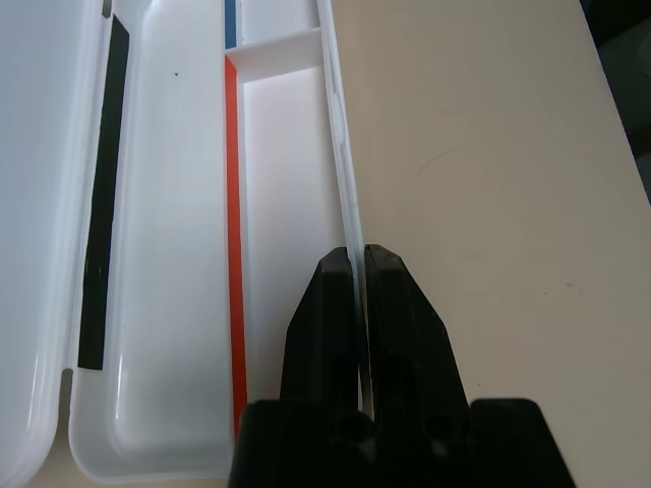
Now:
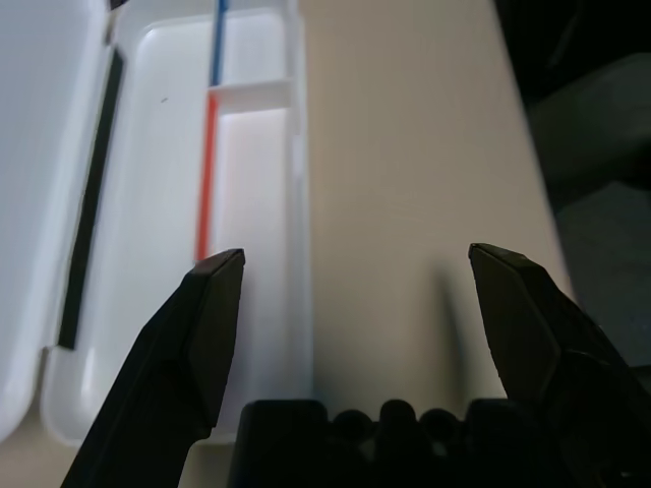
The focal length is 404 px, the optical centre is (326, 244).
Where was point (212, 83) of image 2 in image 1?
[228, 45]
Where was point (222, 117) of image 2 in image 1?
[242, 85]
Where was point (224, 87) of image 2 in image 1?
[242, 48]
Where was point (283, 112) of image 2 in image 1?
[312, 72]
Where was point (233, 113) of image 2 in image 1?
[255, 79]
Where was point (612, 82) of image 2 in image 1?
out of view
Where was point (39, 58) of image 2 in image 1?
[26, 32]
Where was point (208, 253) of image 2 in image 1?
[242, 244]
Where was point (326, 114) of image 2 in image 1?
[363, 68]
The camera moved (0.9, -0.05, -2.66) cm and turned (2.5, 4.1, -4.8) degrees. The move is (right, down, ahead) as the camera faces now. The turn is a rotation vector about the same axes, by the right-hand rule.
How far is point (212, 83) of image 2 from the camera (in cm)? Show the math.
Same point in image 1: (228, 45)
Lens distortion: small
Without the rotation = (228, 45) rotated by (-2.5, -4.1, 4.8) degrees = (216, 54)
Shift in y = 54 − 83 = -29 px
Pixels from centre = 54 − 244 = -190 px
Depth = (focal length × move down − pixels from centre × move ahead) ÷ shift = (404 × (-0.05) − (-190) × (-2.66)) ÷ (-29) = (-20.2 − 505.4) ÷ (-29) = -525.6 ÷ (-29) = 18.1 cm
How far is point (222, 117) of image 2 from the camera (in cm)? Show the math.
Same point in image 1: (242, 85)
Lens distortion: small
Without the rotation = (242, 85) rotated by (-2.5, -4.1, 4.8) degrees = (226, 95)
Shift in y = 95 − 117 = -22 px
Pixels from centre = 95 − 244 = -149 px
Depth = (focal length × move down − pixels from centre × move ahead) ÷ shift = (404 × (-0.05) − (-149) × (-2.66)) ÷ (-22) = (-20.2 − 396.34) ÷ (-22) = -416.54 ÷ (-22) = 18.9 cm
